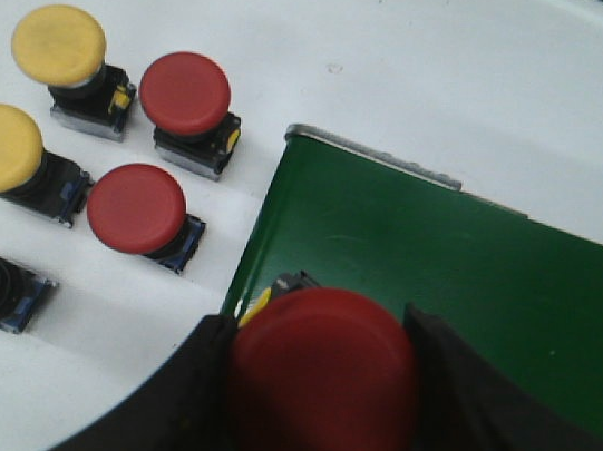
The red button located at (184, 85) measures 0.04 m across.
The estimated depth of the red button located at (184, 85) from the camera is 0.23 m.
